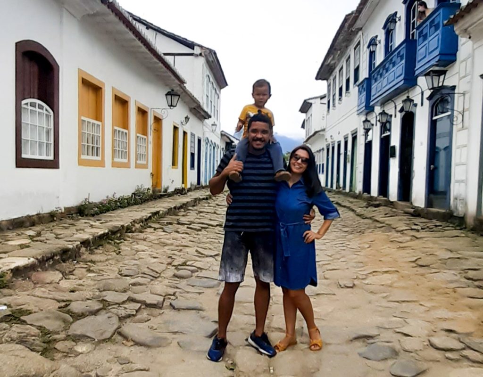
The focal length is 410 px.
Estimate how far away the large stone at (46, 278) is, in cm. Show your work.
Edges: (30, 278), (62, 276)
True size ≈ 31.9 cm
Size in the image = √((62 − 30)² + (278 − 276)²) = 32 px
Distance from the camera = focal length × true size / size in the image = 410 × 31.9 / 32 = 408.7 cm
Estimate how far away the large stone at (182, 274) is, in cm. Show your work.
Edges: (173, 274), (192, 274)
True size ≈ 22.9 cm
Size in the image = 192 − 173 = 19 px
Distance from the camera = focal length × true size / size in the image = 410 × 22.9 / 19 = 494.2 cm
